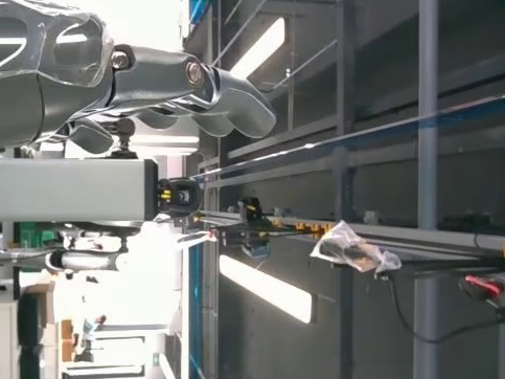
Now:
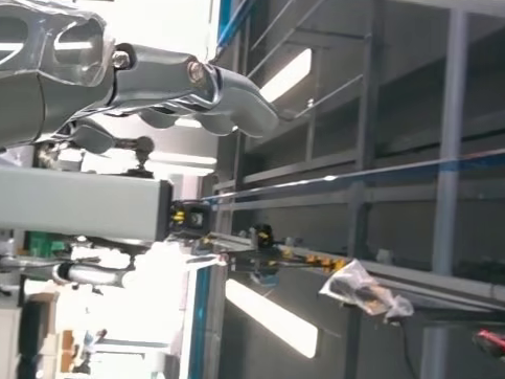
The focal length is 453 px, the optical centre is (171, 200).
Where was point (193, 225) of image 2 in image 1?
[181, 202]
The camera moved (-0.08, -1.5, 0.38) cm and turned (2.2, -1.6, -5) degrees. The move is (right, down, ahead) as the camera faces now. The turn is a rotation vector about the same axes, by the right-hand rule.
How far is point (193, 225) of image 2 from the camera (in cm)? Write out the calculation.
In image 1: (181, 202)
Lens distortion: small
Without the rotation = (181, 202) rotated by (-2.2, 1.6, 5) degrees = (193, 221)
Shift in y = 221 - 225 = -4 px, too small to triangulate
Depth by eye ≈ 172.9 cm
